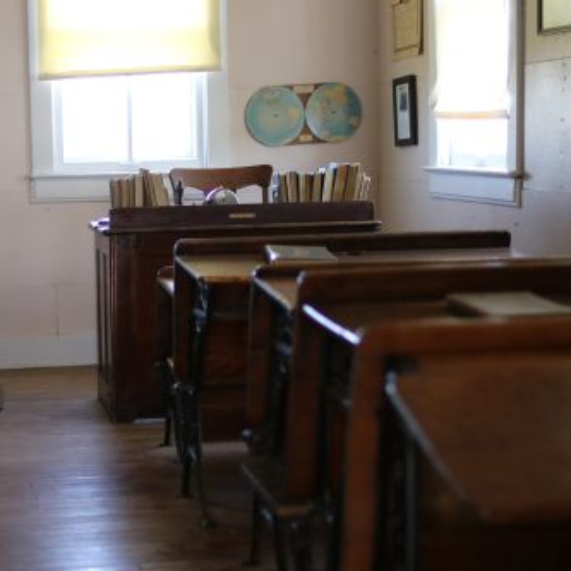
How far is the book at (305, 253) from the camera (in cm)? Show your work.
Endpoints: (265, 253), (334, 253)
Actual size: about 18.9 cm
Size in pixels = 334 - 265 = 69 px
Focal length: about 1180 px
Distance = focal length * actual size / size in pixels = 1180 * 18.9 / 69 = 323.2 cm
